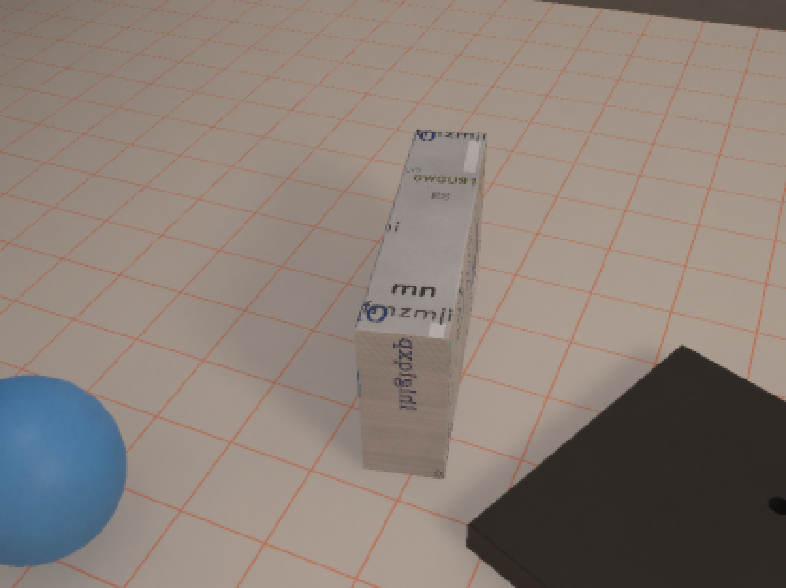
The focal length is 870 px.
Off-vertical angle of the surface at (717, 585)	90 degrees
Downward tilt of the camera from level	40 degrees
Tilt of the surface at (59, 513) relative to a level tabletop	77 degrees
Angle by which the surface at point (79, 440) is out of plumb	40 degrees
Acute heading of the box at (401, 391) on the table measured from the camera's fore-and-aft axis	11 degrees
